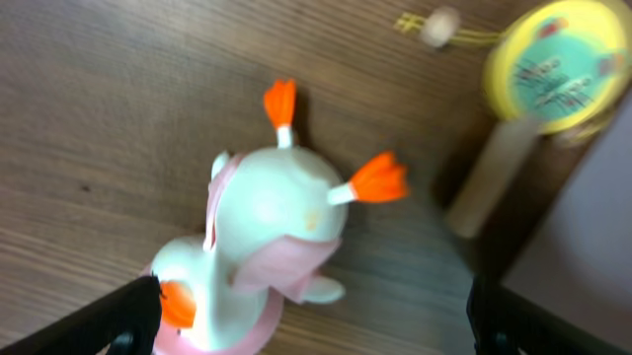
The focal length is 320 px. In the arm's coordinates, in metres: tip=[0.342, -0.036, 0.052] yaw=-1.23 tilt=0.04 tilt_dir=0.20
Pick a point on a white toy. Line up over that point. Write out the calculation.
White toy: pixel (279, 193)
Going straight down, the gripper lands at: (313, 253)
Gap right in the image ≈ -0.012 m
Gap up in the image ≈ 0.021 m
Image right, in the arm's axes = (cos(yaw), sin(yaw)) = (cos(-1.23), sin(-1.23)) = (0.334, -0.942)
Image up, in the arm's axes = (-sin(yaw), cos(yaw)) = (0.942, 0.334)
Move = gap right × image right + gap up × image up = -0.012 × (0.334, -0.942) + 0.021 × (0.942, 0.334) = (0.016, 0.018) m
Target = tip + move = (0.342, -0.036) + (0.016, 0.018) = (0.358, -0.018) m
Length of the move = √(0.016² + 0.018²) = 0.024 m
Lined up before the move (within 0.02 m)? 0.024 ≥ 0.02, so no
